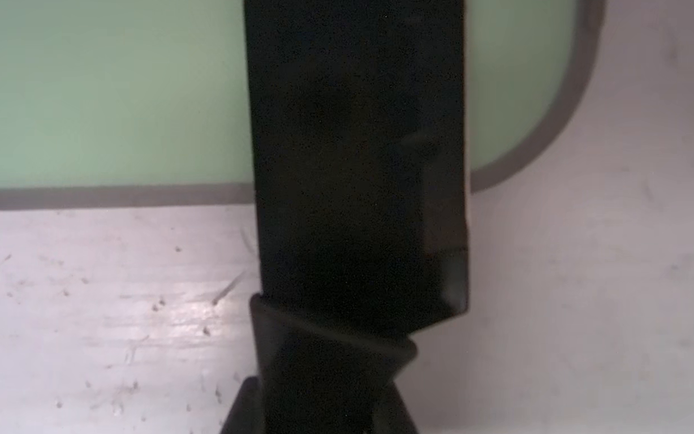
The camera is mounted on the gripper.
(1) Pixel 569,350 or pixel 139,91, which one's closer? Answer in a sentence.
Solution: Between pixel 569,350 and pixel 139,91, the nearer to the camera turns out to be pixel 139,91.
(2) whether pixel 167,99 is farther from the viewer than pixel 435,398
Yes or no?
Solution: No.
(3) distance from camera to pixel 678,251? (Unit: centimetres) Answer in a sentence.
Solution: The picture puts pixel 678,251 at a depth of 9.4 cm.
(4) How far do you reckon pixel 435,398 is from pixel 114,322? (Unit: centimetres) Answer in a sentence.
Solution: The straight-line distance between pixel 435,398 and pixel 114,322 is 8.1 cm.
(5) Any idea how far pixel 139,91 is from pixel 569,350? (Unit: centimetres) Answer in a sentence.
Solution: The segment joining pixel 139,91 and pixel 569,350 has a length of 11.3 cm.
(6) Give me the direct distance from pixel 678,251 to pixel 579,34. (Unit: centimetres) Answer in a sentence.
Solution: A straight line from pixel 678,251 to pixel 579,34 would be 5.2 cm long.
